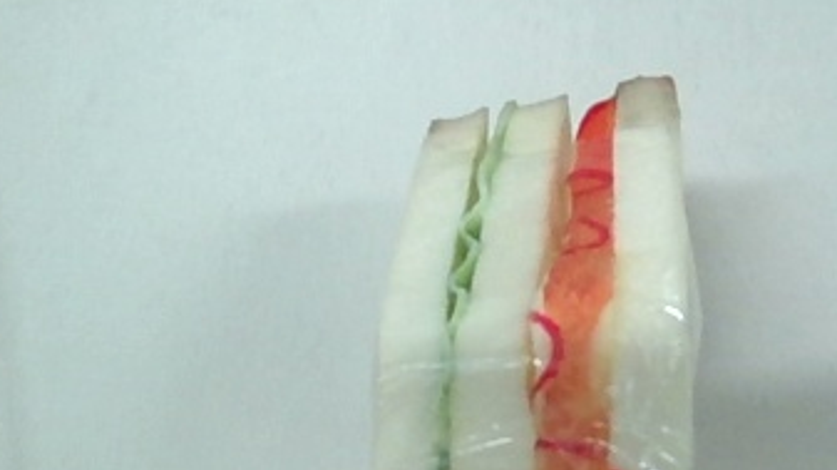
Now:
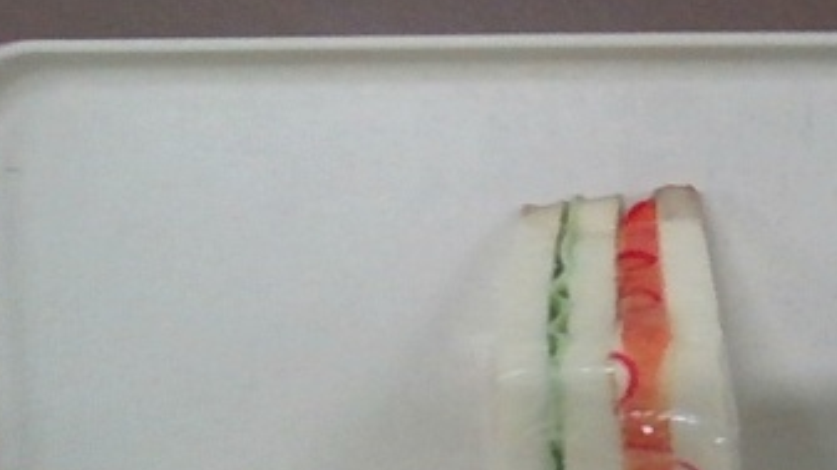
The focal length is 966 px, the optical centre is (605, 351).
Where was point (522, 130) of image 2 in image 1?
out of view
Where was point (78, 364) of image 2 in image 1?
[54, 234]
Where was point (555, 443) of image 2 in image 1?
moved
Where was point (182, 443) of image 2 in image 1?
[163, 310]
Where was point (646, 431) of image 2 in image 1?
moved
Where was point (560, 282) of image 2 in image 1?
moved
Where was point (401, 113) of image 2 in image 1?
out of view
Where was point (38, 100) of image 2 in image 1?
out of view
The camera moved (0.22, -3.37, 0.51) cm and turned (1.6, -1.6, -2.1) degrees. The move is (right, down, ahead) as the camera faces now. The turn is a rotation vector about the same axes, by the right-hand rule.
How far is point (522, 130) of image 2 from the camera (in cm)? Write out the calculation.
In image 1: out of view, so can't triangulate
Depth by eye ≈ 25.4 cm
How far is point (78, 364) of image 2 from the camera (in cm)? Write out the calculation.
In image 1: (54, 234)
Lens distortion: small
With the camera's turn undone = (54, 234) rotated by (-1.6, 1.6, 2.1) degrees = (95, 244)
Disparity in y = 244 − 364 = -120 px
Pixels from centre = 244 − 351 = -107 px
Depth = (focal length × move down − pixels from centre × move ahead) ÷ disparity = (966 × (-3.37) − (-107) × 0.51) ÷ (-120) = (-3255.42 − (-54.57)) ÷ (-120) = -3200.85 ÷ (-120) = 26.7 cm
